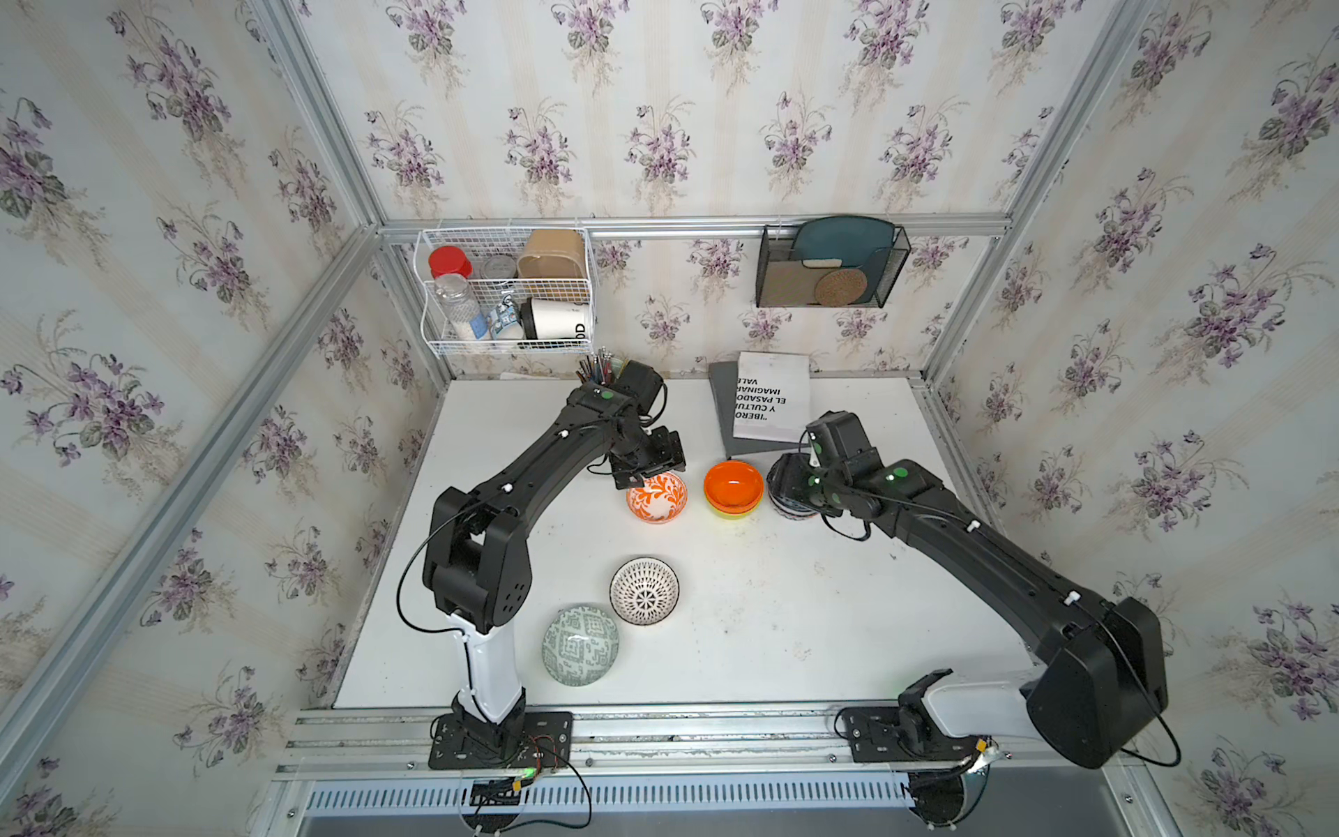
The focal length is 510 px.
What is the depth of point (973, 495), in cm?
104.6
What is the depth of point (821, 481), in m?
0.689
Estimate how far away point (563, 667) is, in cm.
79.5
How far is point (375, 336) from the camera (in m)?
0.982
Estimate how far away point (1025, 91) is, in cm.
81.6
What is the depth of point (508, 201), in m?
0.948
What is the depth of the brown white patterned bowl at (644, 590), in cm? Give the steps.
True span ≈ 11.4 cm
Edges: (620, 615), (669, 566)
Span in pixels = √((669 − 620)² + (615 − 566)²) = 69 px
Depth = focal length × true span / span in pixels = 510 × 11.4 / 69 = 84.3 cm
